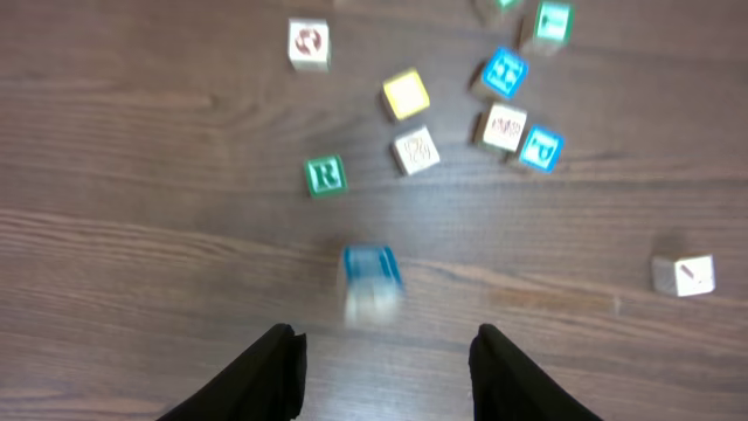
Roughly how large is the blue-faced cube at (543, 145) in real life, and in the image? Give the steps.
True size: about 3.2 cm
Endpoints: (534, 167), (550, 131)
Size in the image = sqrt((550 - 534)^2 + (167 - 131)^2) = 39 px
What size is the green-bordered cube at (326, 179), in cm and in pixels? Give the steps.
True size: about 3.1 cm
Endpoints: (322, 157), (329, 195)
Size in the image = sqrt((329 - 322)^2 + (195 - 157)^2) = 39 px
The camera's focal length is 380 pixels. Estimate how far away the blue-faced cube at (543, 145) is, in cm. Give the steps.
Distance = focal length * true size / size in the image = 380 * 3.2 / 39 = 31.2 cm
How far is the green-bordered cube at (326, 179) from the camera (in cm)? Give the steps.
Distance = focal length * true size / size in the image = 380 * 3.1 / 39 = 30.2 cm
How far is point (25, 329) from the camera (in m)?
0.340
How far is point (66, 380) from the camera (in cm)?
34.4
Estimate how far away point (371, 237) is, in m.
0.343
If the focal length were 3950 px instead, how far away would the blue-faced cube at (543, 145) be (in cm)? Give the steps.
Distance = focal length * true size / size in the image = 3950 * 3.2 / 39 = 324.1 cm
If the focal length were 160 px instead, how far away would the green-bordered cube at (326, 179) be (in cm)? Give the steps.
Distance = focal length * true size / size in the image = 160 * 3.1 / 39 = 12.7 cm
